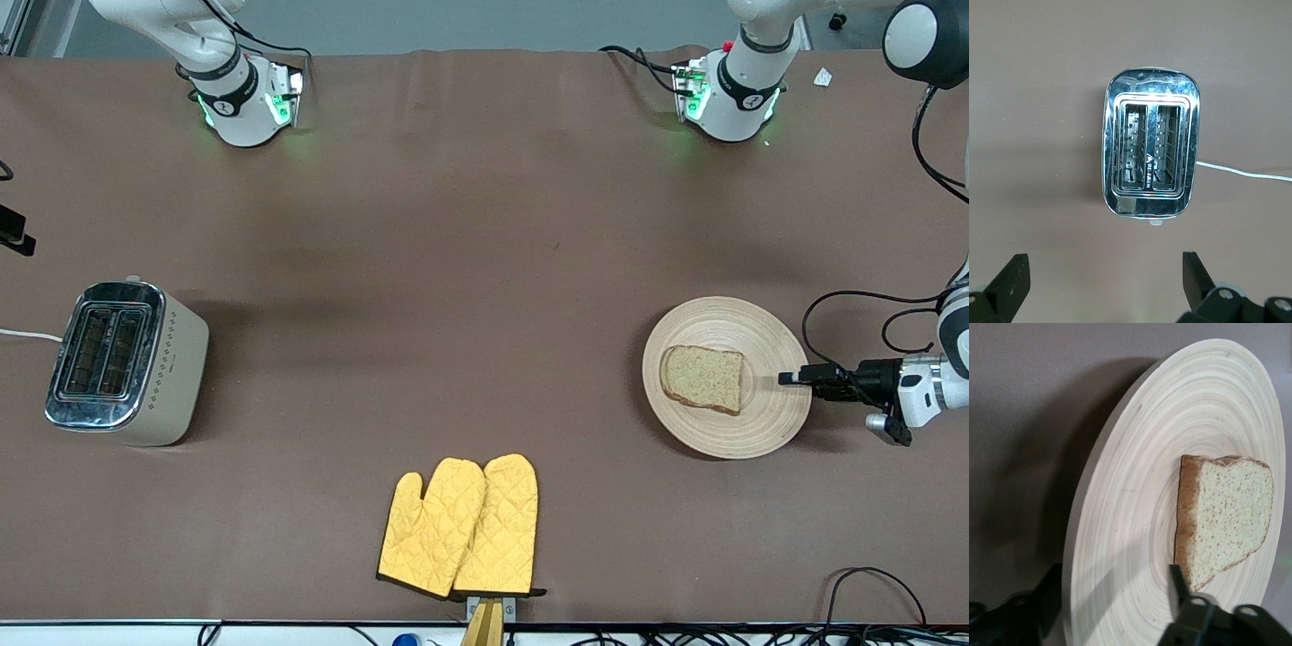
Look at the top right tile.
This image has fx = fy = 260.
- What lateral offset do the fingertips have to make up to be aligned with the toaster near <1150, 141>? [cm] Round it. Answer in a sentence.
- The lateral move that lines the hand up with the toaster near <1150, 141> is 6cm to the right.
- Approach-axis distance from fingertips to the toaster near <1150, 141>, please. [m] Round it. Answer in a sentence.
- Along where the gripper points, the separation between its tips and the toaster near <1150, 141> is 0.26m.
